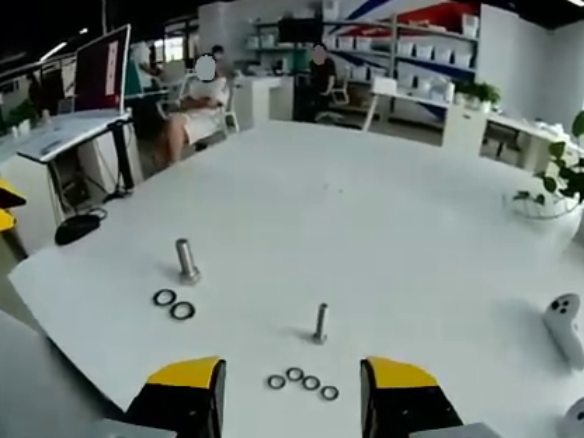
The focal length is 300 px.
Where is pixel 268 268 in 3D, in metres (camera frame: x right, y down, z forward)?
(-0.034, 0.073, 0.431)

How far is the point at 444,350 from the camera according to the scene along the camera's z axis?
0.980 feet

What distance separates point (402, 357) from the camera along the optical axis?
11.66 inches

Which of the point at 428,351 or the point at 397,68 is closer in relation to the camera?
the point at 428,351

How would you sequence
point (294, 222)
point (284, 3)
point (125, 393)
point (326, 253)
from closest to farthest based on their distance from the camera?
1. point (125, 393)
2. point (326, 253)
3. point (294, 222)
4. point (284, 3)

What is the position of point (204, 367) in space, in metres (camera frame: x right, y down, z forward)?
(-0.029, 0.050, 0.089)

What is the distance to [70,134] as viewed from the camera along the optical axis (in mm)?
577

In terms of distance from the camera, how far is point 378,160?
33.59 inches

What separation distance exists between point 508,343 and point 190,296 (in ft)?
1.442

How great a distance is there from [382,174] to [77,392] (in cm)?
78.4

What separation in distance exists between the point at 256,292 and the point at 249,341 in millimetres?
82

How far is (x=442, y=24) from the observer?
402.1 cm

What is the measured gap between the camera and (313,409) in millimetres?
246

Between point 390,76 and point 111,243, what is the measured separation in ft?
18.085

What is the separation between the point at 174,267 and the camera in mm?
427

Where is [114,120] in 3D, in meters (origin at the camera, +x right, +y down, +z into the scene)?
(-0.434, -0.249, 0.610)

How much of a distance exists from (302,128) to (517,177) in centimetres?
86.2

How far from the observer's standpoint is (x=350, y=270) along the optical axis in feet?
1.407

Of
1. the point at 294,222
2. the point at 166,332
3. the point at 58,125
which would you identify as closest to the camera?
the point at 166,332

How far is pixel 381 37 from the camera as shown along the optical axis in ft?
15.143

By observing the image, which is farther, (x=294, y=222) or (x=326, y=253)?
(x=294, y=222)

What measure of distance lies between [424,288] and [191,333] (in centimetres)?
32.3

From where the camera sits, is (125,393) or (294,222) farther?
(294,222)
